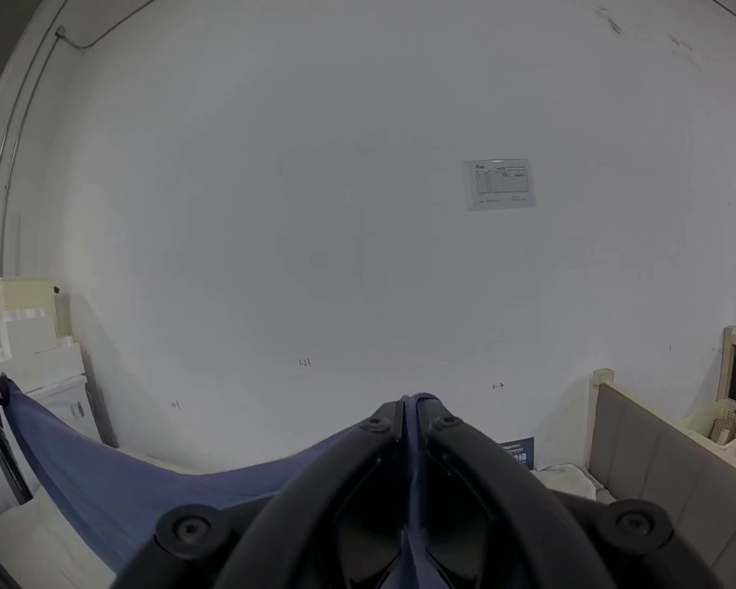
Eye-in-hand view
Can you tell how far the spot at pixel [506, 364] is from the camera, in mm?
roughly 872 millimetres

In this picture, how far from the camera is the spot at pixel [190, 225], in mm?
roughly 1028 millimetres

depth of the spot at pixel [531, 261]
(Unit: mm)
roughly 839 millimetres

